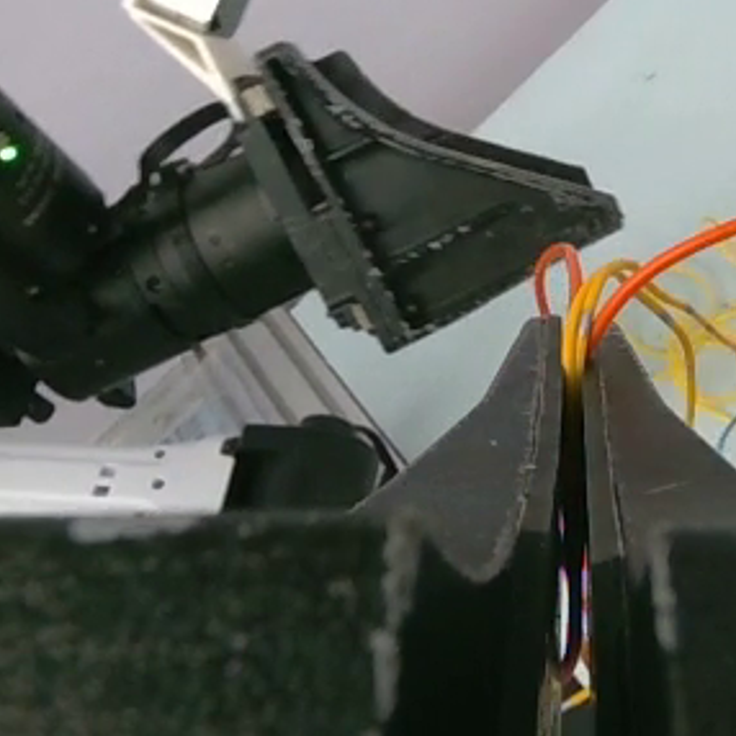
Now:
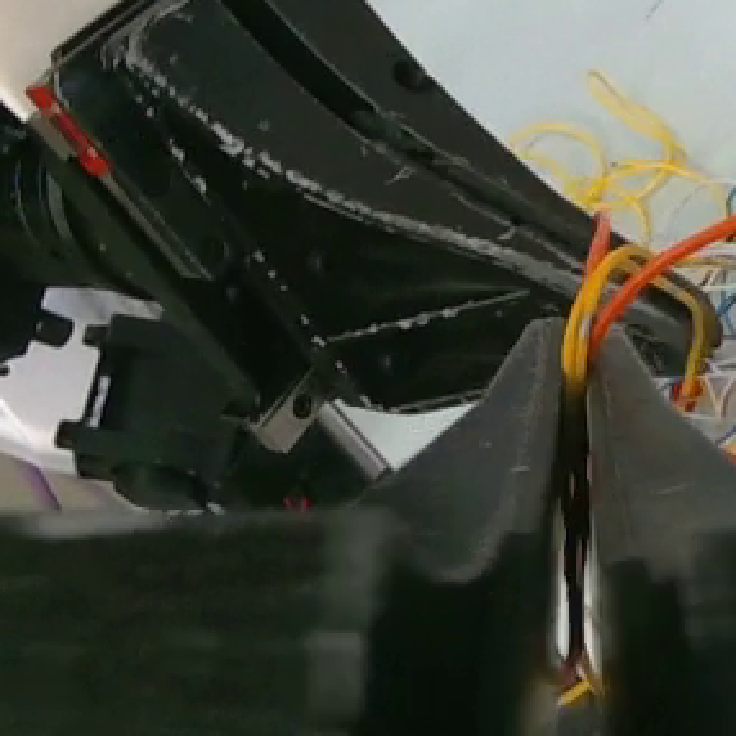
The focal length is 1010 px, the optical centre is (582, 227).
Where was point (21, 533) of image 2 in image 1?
on the gripper
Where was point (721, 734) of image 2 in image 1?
on the gripper
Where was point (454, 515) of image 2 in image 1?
on the gripper
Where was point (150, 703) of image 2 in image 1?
on the gripper
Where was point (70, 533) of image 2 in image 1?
on the gripper
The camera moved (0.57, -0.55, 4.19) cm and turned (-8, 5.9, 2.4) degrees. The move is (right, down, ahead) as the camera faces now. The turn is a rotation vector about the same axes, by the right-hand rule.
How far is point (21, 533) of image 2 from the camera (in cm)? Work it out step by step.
In image 1: it moves with the camera, so can't triangulate
Depth by eye ≈ 3.4 cm
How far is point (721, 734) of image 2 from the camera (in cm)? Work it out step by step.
In image 1: it moves with the camera, so can't triangulate
Depth by eye ≈ 3.0 cm
